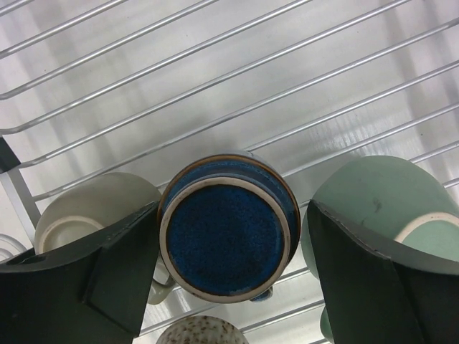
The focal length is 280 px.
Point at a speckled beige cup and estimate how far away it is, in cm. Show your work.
Location: (203, 329)
Edges: (166, 330), (238, 330)
Span in pixels = 238 - 166 = 72 px
True span ≈ 5.0 cm
Distance from the camera = focal length × true span / span in pixels = 280 × 5.0 / 72 = 19.4 cm
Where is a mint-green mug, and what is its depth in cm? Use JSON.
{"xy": [384, 193], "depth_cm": 13.7}
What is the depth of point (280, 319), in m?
0.241
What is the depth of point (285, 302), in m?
0.239
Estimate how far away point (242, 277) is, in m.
0.108
